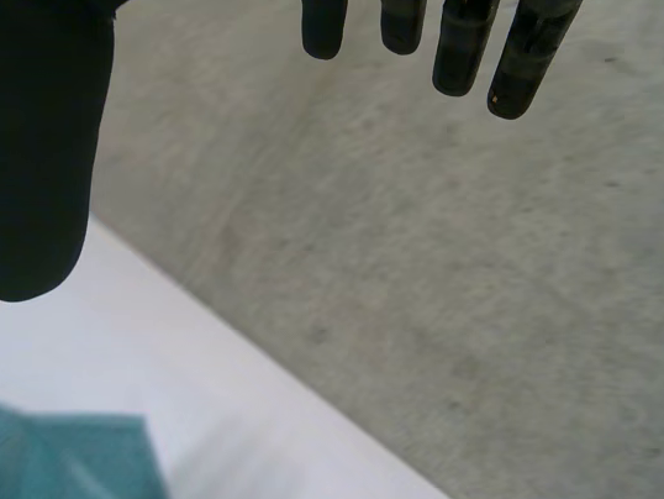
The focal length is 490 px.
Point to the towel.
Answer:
(25,467)

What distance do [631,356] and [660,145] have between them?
251 mm

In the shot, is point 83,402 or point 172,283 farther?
point 172,283

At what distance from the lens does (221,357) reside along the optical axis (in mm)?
651

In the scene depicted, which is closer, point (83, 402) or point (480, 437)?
point (83, 402)

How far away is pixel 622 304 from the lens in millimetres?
600

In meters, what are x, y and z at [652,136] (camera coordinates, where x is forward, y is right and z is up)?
(0.575, 0.371, 0.131)

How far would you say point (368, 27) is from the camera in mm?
638

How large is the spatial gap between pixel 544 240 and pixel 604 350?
14.9 centimetres

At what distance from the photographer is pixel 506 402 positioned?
25.44 inches

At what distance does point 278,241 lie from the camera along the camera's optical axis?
0.70 metres

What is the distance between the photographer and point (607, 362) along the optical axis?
61.1 centimetres

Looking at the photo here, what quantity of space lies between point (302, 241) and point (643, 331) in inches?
17.05

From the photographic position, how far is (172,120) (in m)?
0.72

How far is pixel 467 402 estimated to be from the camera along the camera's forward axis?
0.66m

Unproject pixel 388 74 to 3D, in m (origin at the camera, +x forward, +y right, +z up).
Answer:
(0.638, 0.074, 0.231)

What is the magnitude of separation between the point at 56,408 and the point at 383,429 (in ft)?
1.38
